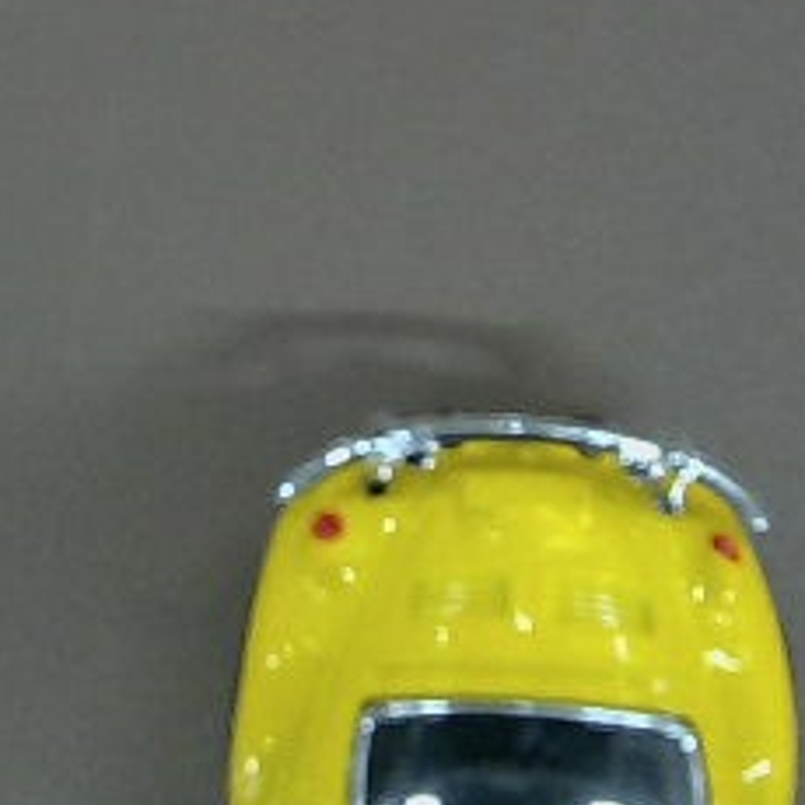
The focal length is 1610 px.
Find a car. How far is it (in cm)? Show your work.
Location: (512, 743)
Edge pixels: (229, 770), (796, 770)
Apparent size = 796 − 229 = 567 px
True size ≈ 4.6 cm
Distance = focal length × true size ÷ apparent size = 1610 × 4.6 ÷ 567 = 13.1 cm
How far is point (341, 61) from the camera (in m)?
0.175
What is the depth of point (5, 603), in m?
0.176
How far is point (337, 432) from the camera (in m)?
0.174
